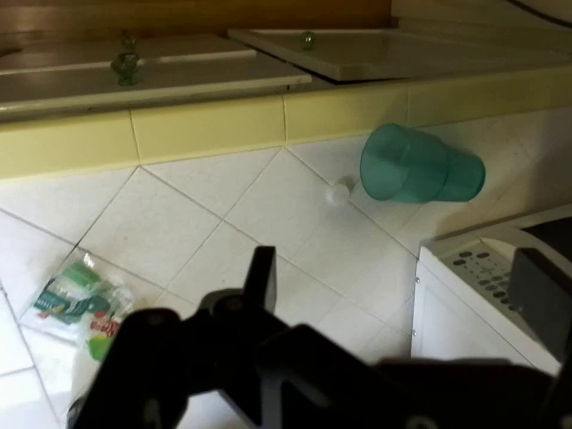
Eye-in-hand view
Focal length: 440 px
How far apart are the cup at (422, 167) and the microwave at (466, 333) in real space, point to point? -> 0.229m
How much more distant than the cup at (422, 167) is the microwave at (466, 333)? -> 0.074m
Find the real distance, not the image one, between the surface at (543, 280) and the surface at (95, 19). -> 1.287m
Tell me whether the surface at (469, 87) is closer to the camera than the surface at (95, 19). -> yes
